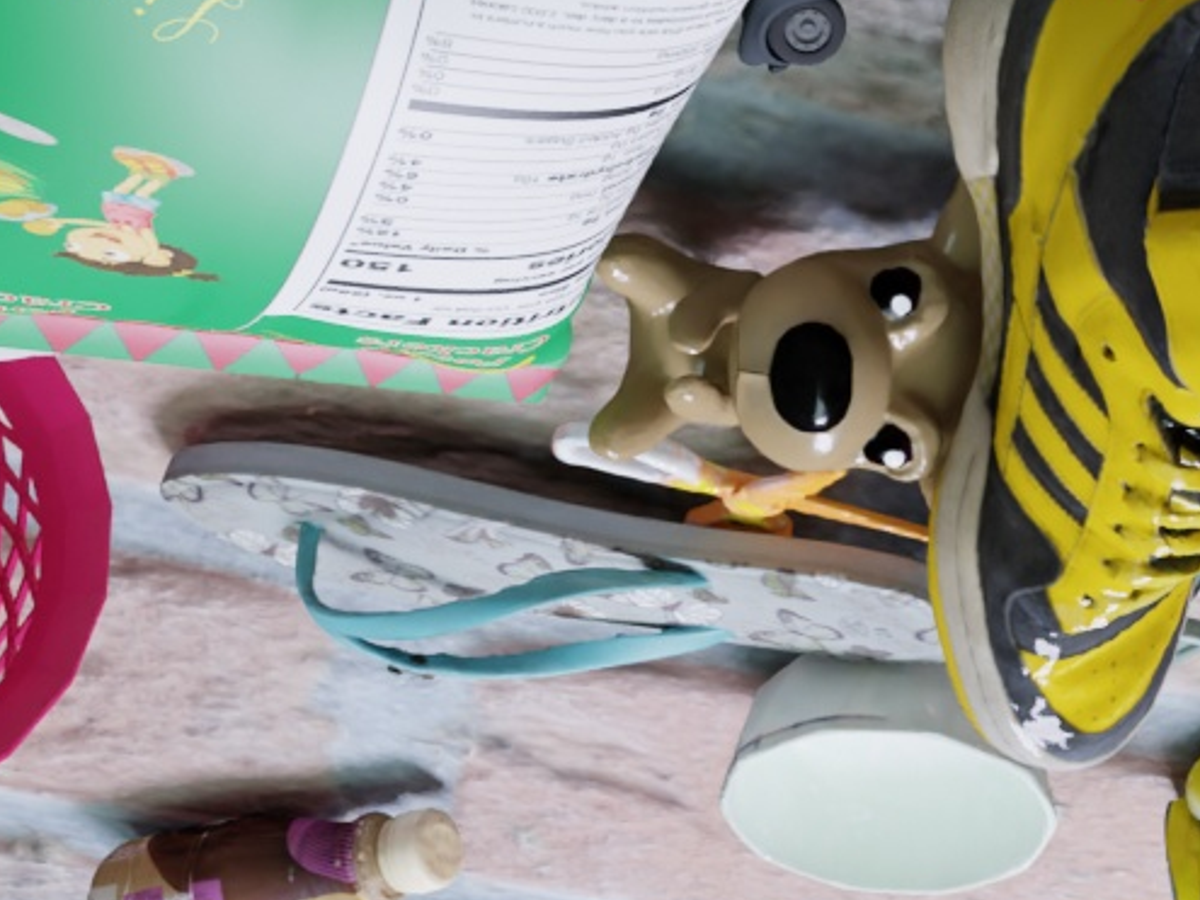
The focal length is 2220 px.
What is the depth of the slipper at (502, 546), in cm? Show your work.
Opposite edges: (166, 501), (937, 630)
Physical size across the view ≈ 25.6 cm
Size in pixels = √((937 − 166)² + (630 − 501)²) = 782 px
Distance = focal length × physical size ÷ size in pixels = 2220 × 25.6 ÷ 782 = 72.7 cm
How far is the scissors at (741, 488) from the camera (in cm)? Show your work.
Opposite edges: (554, 455), (930, 535)
Physical size across the view ≈ 11.8 cm
Size in pixels = √((930 − 554)² + (535 − 455)²) = 384 px
Distance = focal length × physical size ÷ size in pixels = 2220 × 11.8 ÷ 384 = 68.2 cm
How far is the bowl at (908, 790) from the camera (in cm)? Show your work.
Opposite edges: (721, 802), (1054, 802)
Physical size across the view ≈ 11.8 cm
Size in pixels = 1054 − 721 = 333 px
Distance = focal length × physical size ÷ size in pixels = 2220 × 11.8 ÷ 333 = 78.7 cm
